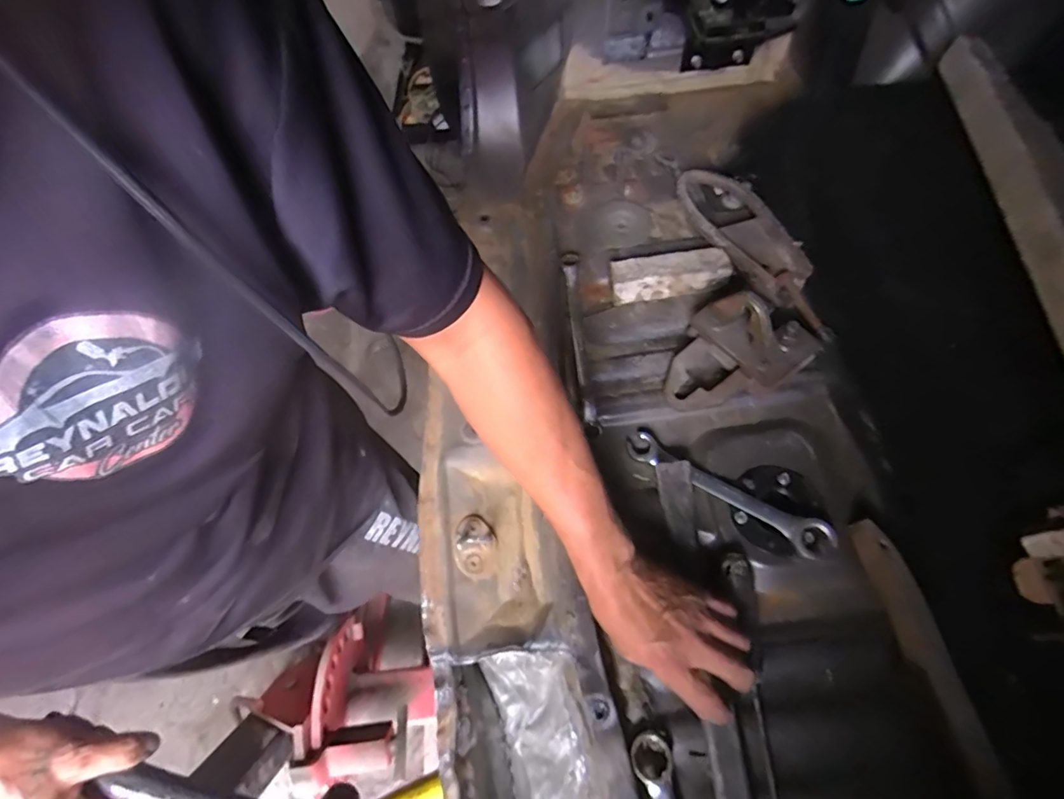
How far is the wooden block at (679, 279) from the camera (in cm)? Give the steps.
Opposite edges: (612, 284), (733, 267)
Real size ≈ 15.4 cm
Size in pixels = √((733 − 612)² + (284 − 267)²) = 122 px
Focal length ≈ 500 px
Distance from the camera = focal length × real size ÷ size in pixels = 500 × 15.4 ÷ 122 = 63.1 cm
